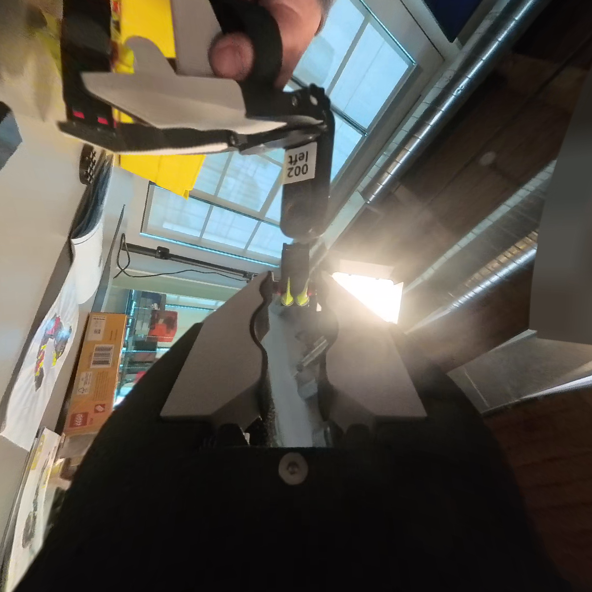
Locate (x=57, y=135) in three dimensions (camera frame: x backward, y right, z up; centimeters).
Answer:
(-14.0, -13.5, 9.1)

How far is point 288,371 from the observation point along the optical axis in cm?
340.9

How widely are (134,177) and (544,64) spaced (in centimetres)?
365.9

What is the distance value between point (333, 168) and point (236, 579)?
3588 mm

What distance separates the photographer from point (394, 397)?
0.068 metres

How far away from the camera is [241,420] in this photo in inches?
2.74

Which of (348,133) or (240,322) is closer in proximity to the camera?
(240,322)

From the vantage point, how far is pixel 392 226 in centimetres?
275.5

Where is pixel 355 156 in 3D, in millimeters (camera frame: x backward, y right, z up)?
(-3034, 729, 1704)

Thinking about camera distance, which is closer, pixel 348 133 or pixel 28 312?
pixel 28 312

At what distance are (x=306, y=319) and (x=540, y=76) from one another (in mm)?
3235

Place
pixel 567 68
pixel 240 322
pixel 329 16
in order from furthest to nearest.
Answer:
pixel 329 16 → pixel 567 68 → pixel 240 322

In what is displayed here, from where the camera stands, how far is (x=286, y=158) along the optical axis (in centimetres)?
23.1

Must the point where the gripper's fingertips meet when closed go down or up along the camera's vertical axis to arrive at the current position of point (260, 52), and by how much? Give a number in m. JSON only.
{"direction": "up", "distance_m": 0.111}

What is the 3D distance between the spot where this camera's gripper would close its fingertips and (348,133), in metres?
3.383

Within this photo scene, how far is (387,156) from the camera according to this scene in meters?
2.505

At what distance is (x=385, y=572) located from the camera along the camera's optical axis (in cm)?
3.8

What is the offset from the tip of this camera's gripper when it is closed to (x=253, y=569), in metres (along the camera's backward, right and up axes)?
(0.115, -0.006, -0.056)

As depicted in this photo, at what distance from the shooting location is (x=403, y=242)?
2637 millimetres

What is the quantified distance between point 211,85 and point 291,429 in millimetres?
3236

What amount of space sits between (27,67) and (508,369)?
214.4 centimetres

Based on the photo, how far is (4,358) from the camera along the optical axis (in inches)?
4.97

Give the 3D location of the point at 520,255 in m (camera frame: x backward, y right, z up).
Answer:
(-1.582, 1.432, 0.260)

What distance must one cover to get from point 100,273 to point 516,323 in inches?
99.20

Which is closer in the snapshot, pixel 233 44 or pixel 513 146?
pixel 233 44

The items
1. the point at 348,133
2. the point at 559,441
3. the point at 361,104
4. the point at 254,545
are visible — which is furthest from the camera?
the point at 348,133

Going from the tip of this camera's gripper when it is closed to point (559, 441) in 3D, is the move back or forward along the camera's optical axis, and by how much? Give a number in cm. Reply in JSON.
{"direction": "forward", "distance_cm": 147.0}
